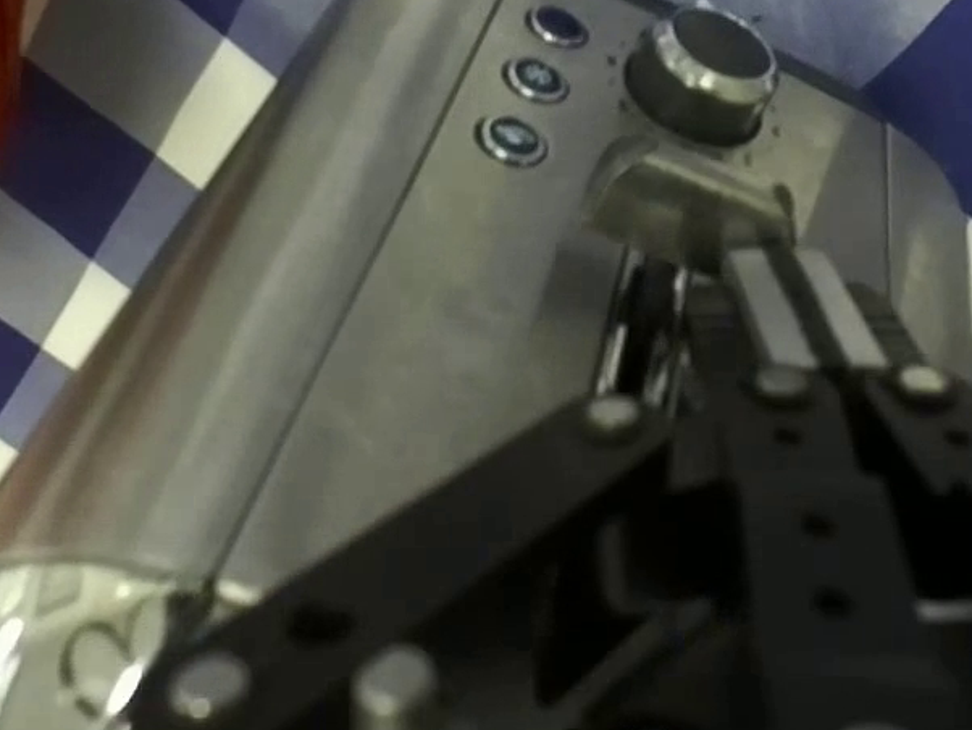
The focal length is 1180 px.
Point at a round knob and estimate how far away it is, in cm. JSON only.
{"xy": [703, 73], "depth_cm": 20.6}
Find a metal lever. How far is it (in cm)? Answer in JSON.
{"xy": [688, 204], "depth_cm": 17.4}
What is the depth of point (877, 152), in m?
0.238
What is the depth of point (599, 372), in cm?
16.9
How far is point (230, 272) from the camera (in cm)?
16.8
